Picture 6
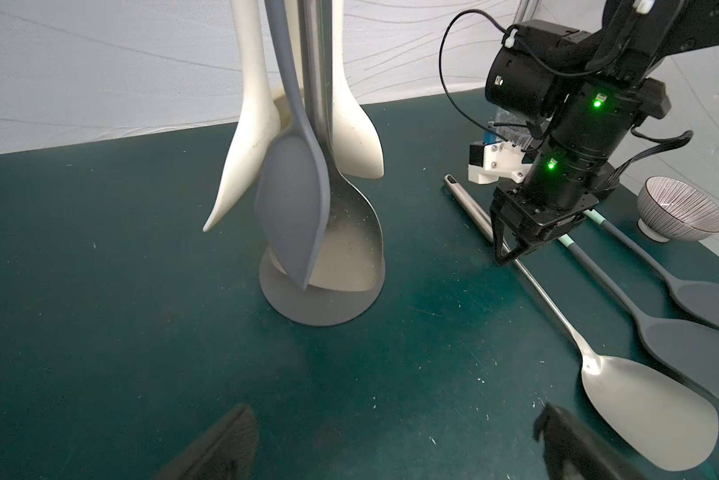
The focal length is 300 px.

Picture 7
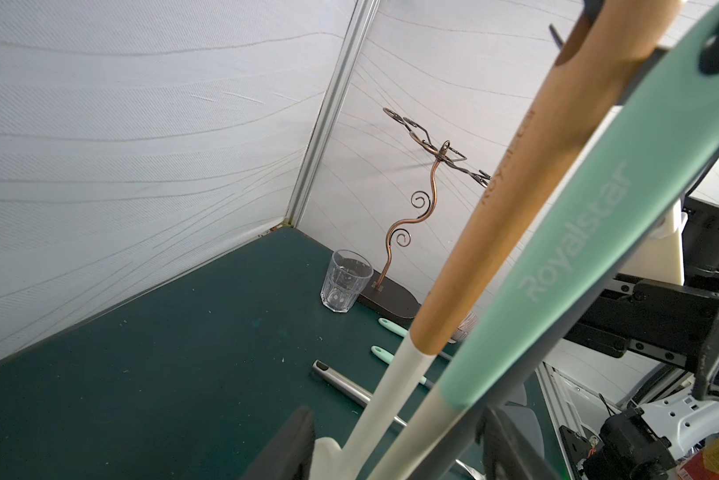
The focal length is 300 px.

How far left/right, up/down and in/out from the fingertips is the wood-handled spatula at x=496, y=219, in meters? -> 0.026 m right, then 0.061 m up, then 0.012 m forward
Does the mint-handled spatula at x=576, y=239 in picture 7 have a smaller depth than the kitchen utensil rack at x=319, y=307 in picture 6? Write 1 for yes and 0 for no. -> 1
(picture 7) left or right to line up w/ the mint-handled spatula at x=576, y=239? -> right
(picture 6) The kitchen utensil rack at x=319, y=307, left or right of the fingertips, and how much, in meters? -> 0.081 m left
